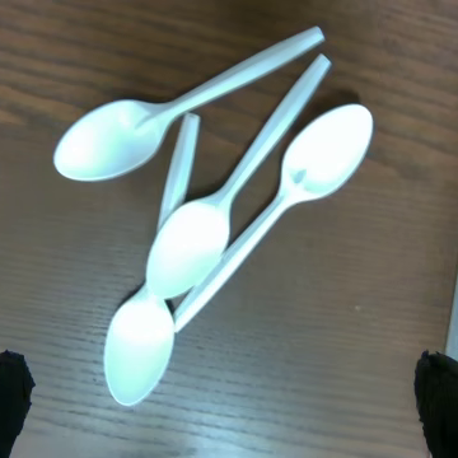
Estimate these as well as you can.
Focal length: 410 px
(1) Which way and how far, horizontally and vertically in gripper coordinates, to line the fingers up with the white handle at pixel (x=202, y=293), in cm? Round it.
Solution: 1 cm to the left, 7 cm down
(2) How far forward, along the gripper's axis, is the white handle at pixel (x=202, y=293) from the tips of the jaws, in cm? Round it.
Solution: 13 cm
